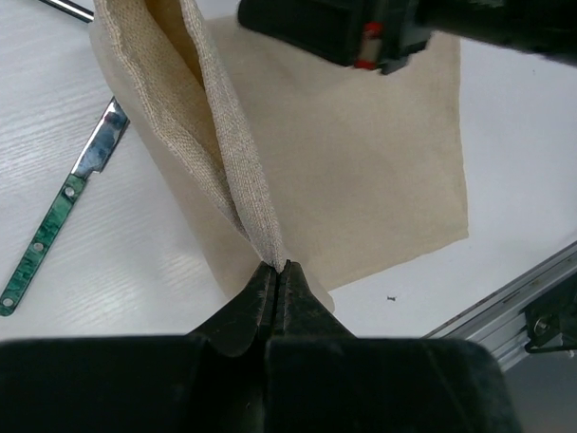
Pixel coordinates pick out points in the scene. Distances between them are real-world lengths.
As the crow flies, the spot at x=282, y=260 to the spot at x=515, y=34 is 5.1in.
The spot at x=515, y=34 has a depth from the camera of 5.8in.
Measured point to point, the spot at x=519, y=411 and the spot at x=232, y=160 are 24.5in apart.
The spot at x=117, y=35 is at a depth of 5.5in.
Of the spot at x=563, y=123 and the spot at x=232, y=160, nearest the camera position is the spot at x=232, y=160.
